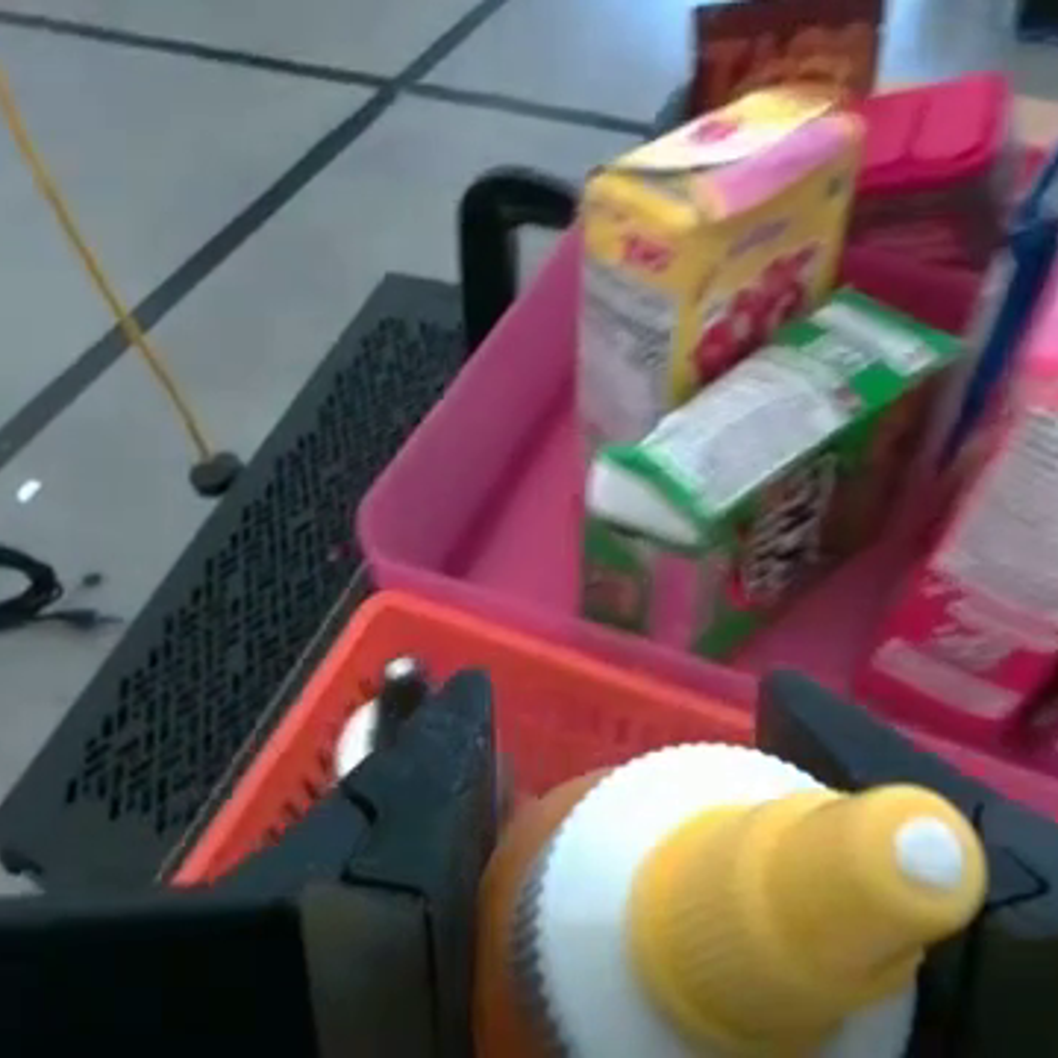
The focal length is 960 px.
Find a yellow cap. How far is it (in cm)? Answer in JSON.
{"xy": [794, 897], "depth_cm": 5.3}
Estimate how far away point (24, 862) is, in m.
0.504
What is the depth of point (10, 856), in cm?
50.5
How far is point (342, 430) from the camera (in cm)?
72.7
